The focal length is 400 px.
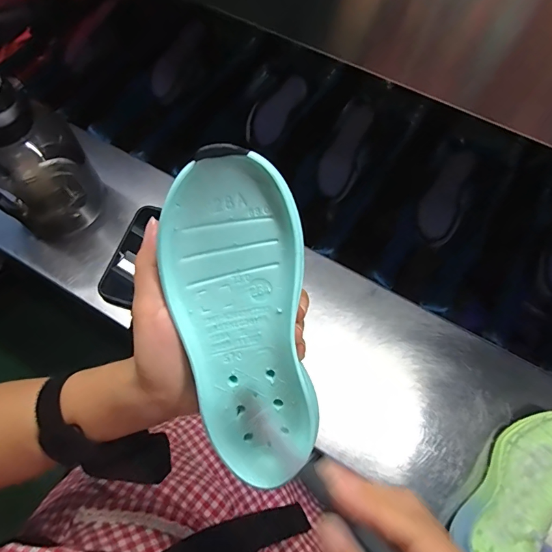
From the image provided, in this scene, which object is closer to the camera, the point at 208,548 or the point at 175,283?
the point at 175,283

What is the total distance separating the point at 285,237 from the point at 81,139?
598 mm

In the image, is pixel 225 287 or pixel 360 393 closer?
pixel 225 287

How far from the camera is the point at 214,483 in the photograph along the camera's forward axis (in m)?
0.434

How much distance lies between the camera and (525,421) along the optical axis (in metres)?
0.487

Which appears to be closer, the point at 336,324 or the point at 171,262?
the point at 171,262

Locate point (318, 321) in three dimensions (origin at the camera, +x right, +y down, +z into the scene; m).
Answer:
(0.059, 0.062, 0.555)

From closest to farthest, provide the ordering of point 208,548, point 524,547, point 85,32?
point 208,548 → point 524,547 → point 85,32

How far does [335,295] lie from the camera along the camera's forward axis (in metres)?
0.575

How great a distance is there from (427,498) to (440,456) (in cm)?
5.0

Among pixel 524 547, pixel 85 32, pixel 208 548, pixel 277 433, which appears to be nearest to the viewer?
pixel 277 433

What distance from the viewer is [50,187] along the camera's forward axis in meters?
0.595

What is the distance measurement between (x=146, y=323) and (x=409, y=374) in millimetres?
406

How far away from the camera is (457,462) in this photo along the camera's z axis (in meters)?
0.487

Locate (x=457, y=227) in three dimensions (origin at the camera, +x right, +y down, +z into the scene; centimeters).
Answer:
(29.5, -7.9, 65.7)

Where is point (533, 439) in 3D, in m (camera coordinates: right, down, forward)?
(0.307, 0.195, 0.482)

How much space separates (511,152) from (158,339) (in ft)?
2.503

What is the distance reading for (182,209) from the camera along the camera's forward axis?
8.53 inches

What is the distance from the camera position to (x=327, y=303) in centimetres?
56.8

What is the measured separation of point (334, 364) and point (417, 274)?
0.778 feet

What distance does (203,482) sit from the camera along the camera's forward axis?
416 millimetres

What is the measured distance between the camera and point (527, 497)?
45.8 cm

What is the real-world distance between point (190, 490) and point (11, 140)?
0.430 metres
